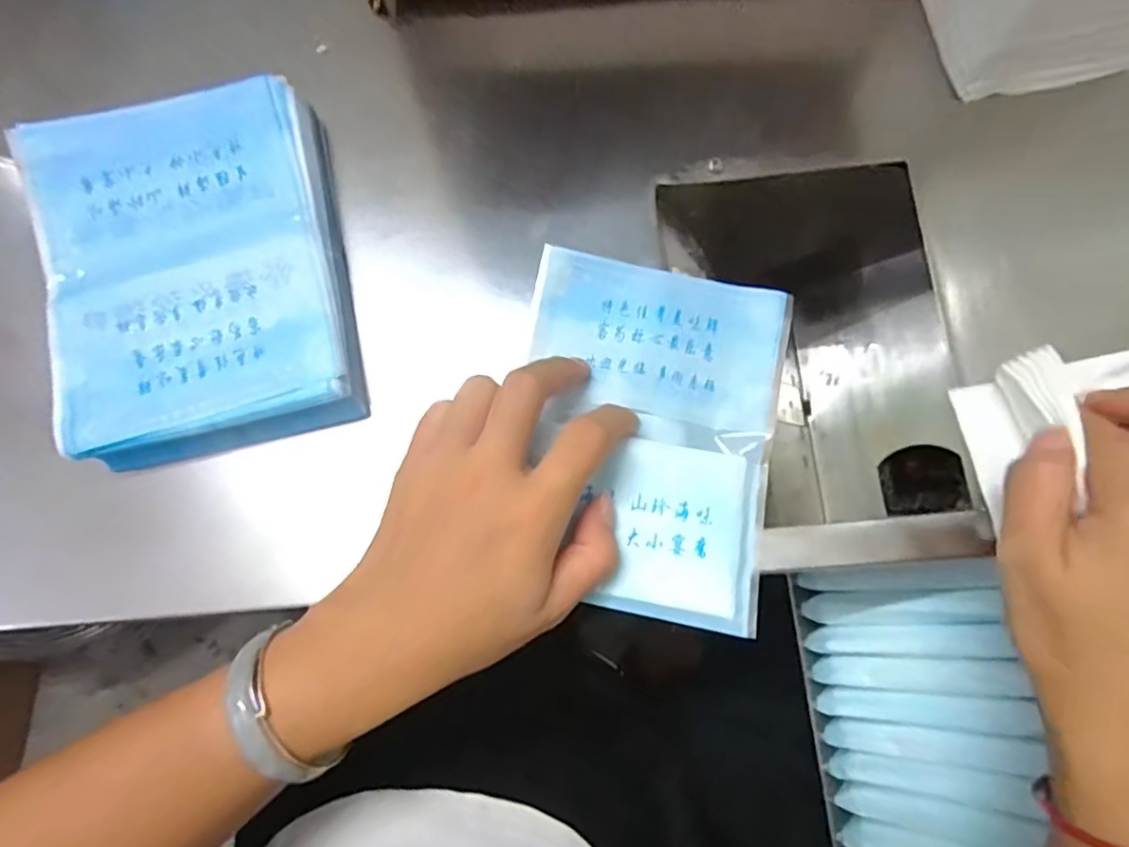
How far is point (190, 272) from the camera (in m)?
0.256
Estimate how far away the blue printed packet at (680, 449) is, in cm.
26.5
